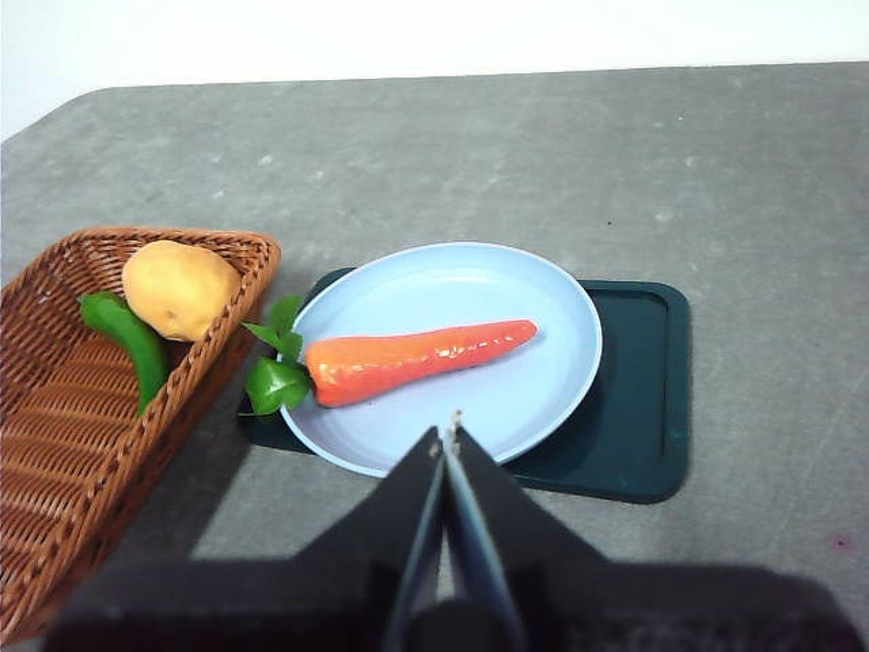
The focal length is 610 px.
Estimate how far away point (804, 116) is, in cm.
54.6
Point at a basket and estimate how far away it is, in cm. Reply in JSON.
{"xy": [82, 450], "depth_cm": 38.0}
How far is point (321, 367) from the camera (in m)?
0.34
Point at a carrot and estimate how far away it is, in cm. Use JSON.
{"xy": [414, 359], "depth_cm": 35.7}
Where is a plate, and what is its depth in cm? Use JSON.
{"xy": [543, 313], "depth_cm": 39.8}
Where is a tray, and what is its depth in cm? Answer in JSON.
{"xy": [638, 409], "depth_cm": 34.4}
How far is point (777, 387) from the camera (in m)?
0.35
